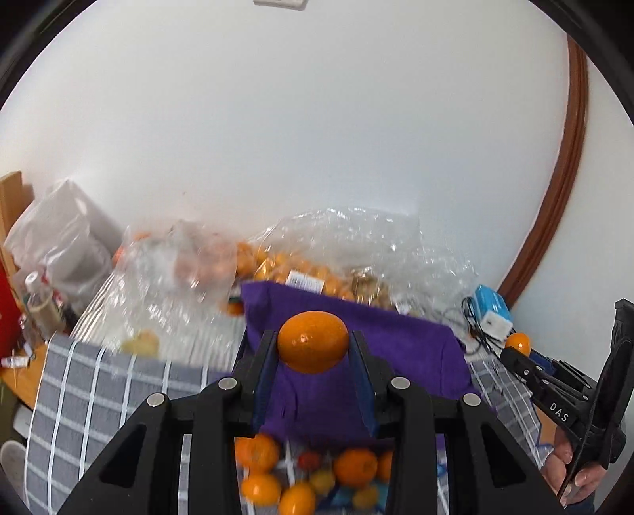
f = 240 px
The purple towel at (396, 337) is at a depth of 37cm.
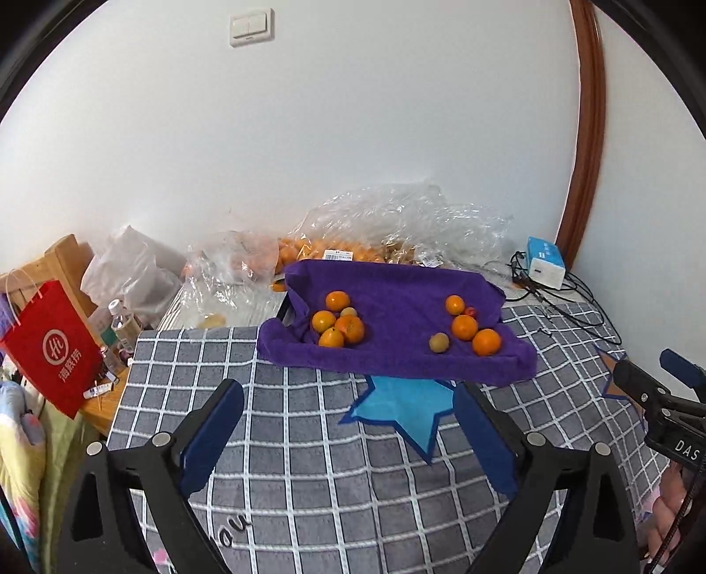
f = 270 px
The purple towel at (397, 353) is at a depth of 32cm.
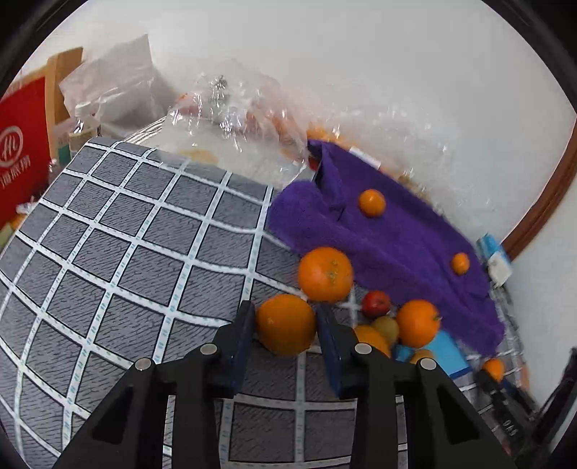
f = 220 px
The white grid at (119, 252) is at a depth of 12cm.
